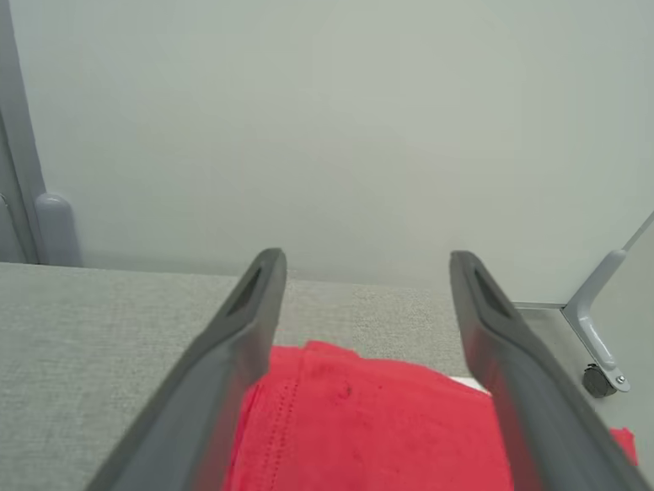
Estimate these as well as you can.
Distance of point (x=535, y=185) from the lens? Answer in a sentence. The depth is 63.9 cm.
Find which of point (x=517, y=412) and the small caster near (x=597, y=380) lies farther from the camera. Answer in a sentence. That's the small caster near (x=597, y=380).
Compute the depth of point (x=606, y=21) in camera coordinates. Tell me briefly. 48.6 cm or so.
Which is farther from the spot the photo was taken from, point (x=249, y=485) or point (x=544, y=224)? Tell me briefly. Farther: point (x=544, y=224)
the depth at point (x=334, y=320)? Tell me briefly. 32.4 cm from the camera.
What is the depth value of point (x=283, y=156)? Tell me briefly. Looks like 55.3 cm.
Please determine how far apart the small caster near (x=597, y=380) and point (x=544, y=224) are. Tell me briefly. 36.8 cm
